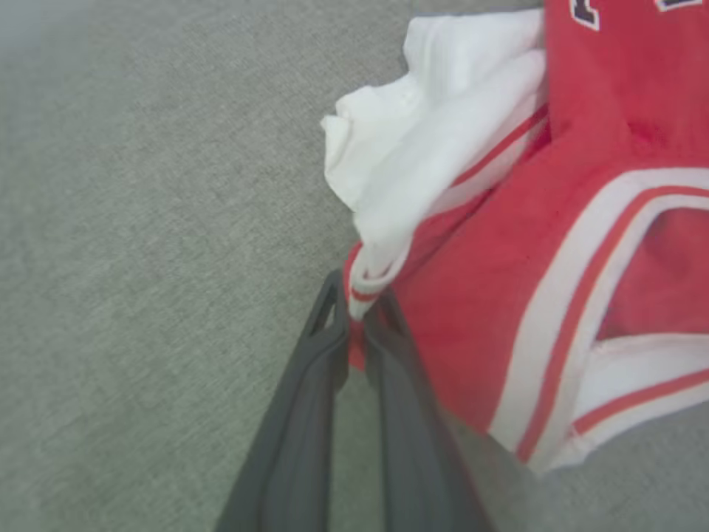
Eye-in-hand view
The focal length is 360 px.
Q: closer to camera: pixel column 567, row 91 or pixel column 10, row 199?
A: That would be pixel column 567, row 91.
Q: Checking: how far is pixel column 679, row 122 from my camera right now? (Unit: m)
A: It's roughly 0.113 metres from the lens.
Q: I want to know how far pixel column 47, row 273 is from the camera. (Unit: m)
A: 0.136 metres, roughly.
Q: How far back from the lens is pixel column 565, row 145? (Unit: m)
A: Maybe 0.107 metres.
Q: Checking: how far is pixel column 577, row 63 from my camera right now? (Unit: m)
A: I'd estimate 0.117 metres.
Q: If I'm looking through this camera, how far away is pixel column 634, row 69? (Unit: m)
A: About 0.118 metres.
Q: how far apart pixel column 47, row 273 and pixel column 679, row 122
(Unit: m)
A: Around 0.232 metres, point to point.
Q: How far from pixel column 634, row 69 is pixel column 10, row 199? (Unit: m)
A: The distance is about 0.246 metres.
